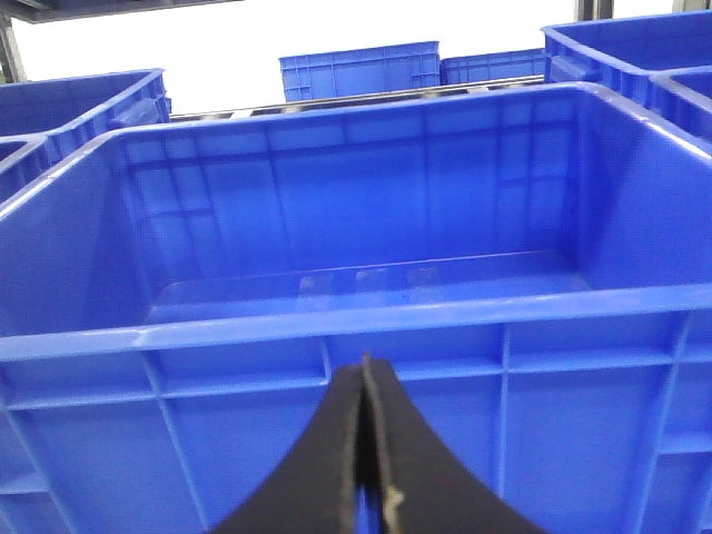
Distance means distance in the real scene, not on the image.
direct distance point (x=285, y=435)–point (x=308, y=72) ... 129.1 cm
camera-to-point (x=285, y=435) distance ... 22.7 cm
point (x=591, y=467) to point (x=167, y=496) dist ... 18.6 cm
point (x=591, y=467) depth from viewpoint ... 23.6 cm
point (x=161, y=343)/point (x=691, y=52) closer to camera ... Point (x=161, y=343)
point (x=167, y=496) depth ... 24.6 cm
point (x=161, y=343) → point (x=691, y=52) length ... 80.7 cm
